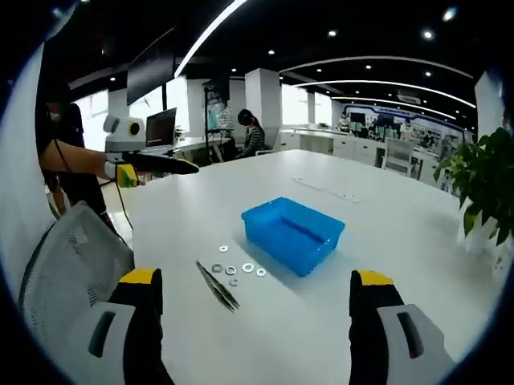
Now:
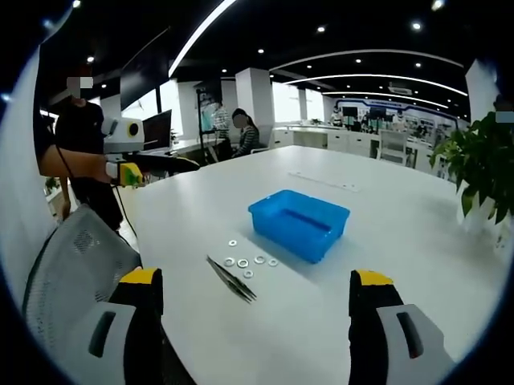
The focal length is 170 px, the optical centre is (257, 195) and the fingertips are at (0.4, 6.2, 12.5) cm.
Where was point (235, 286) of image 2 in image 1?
[220, 294]
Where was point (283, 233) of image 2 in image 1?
[274, 242]
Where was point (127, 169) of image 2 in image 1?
[123, 171]
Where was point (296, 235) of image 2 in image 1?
[288, 246]
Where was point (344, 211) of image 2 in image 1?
[338, 224]
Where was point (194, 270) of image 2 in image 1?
[184, 274]
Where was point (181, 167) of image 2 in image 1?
[181, 168]
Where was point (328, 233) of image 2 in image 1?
[321, 246]
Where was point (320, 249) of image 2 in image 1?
[310, 263]
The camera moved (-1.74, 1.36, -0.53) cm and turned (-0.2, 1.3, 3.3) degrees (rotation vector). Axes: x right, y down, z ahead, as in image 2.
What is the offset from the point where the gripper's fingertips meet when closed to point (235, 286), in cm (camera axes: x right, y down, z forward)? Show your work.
Match in image 1: (220, 294)
Lens distortion: too large to triangulate
Depth ≈ 22.3 cm
Right of the camera ≈ -3.3 cm
Down from the camera ≈ 13.4 cm
From the fingertips = (right, down, depth) - fingertips = (-3.3, 13.4, 22.3) - (0.4, 6.2, 12.5) = (-3.7, 7.2, 9.8) cm
Would closing now pinch that exact spot? no
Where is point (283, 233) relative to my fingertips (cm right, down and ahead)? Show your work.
Match in image 1: (274, 242)
Lens distortion: small
Without the rotation = (274, 242) rotated by (0.2, -1.3, -3.3) degrees = (273, 240)
Disparity in x = 273 - 283 = -10 px
Pixels from centre = 273 - 257 = 16 px
Depth = (focal length * move right - pixels from centre * move ahead) / disparity = (170 * (-1.74) - 16 * (-0.53)) / (-10) = (-295.8 - (-8.48)) / (-10) = -287.32 / (-10) = 28.7 cm
Right of the camera = (x - centre x) * depth / focal length = (283 - 257) * 28.7 / 170 = 4.4 cm
Down from the camera = (y - centre y) * depth / focal length = (233 - 195) * 28.7 / 170 = 6.4 cm
From the fingertips = (right, down, depth) - fingertips = (4.4, 6.4, 28.7) - (0.4, 6.2, 12.5) = (4.0, 0.2, 16.2) cm
Would closing now pinch that exact spot? no
